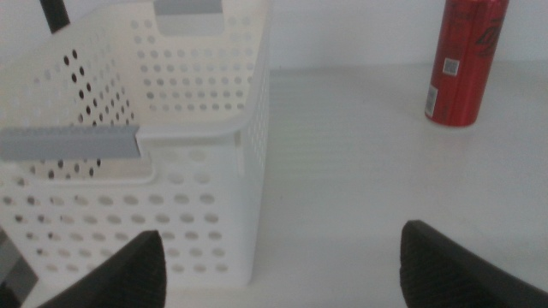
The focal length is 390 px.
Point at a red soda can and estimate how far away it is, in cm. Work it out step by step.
Position in the image: (473, 20)
Endpoints: (436, 54), (490, 65)
Apparent span = √((490 − 436)² + (65 − 54)²) = 55 px
Physical span ≈ 5.4 cm
Depth = focal length × physical span ÷ apparent span = 390 × 5.4 ÷ 55 = 38.3 cm
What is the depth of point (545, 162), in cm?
37.4
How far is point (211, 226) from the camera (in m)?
0.240
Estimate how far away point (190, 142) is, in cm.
19.6
